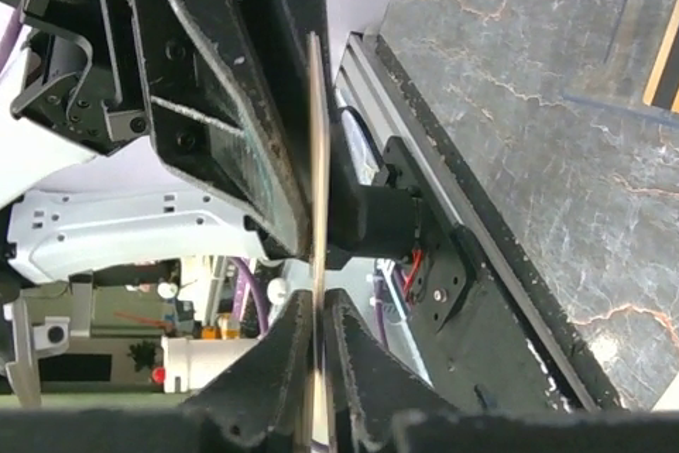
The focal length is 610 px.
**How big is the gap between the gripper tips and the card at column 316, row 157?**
I'd put it at 3.5 centimetres.

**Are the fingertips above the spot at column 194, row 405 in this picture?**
Yes.

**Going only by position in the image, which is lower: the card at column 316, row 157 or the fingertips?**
The fingertips are lower in the image.

